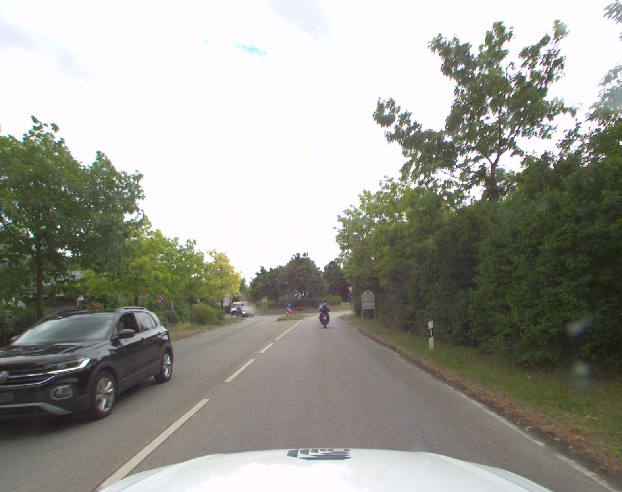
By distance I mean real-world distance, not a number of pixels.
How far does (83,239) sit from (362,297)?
22.7m

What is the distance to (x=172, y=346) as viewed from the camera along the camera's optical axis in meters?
7.98

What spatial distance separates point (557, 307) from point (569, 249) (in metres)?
1.16

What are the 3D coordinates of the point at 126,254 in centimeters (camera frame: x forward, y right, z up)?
(1416, -671, -36)

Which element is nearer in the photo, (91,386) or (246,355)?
(91,386)

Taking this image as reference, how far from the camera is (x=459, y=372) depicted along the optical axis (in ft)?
24.2

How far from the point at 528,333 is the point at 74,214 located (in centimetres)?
1415

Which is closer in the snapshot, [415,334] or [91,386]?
[91,386]

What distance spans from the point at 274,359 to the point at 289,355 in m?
0.73

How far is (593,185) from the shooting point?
716 centimetres

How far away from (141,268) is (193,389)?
48.7 ft

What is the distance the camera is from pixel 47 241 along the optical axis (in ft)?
43.2

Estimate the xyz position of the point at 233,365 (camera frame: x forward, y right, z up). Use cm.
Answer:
(934, -195, -296)

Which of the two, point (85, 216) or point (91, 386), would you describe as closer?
point (91, 386)

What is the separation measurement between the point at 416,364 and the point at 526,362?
2408 mm

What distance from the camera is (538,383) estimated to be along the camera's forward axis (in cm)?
625

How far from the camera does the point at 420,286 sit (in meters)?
15.7

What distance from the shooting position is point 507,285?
8665mm

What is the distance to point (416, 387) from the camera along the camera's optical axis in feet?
21.3

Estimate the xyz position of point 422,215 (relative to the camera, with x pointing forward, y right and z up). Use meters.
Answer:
(11.63, 3.30, 0.82)

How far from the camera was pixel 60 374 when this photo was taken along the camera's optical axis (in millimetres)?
5236

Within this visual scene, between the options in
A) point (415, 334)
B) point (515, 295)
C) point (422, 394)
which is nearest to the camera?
point (422, 394)

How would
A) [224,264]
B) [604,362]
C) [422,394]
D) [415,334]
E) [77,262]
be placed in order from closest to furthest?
1. [422,394]
2. [604,362]
3. [77,262]
4. [415,334]
5. [224,264]
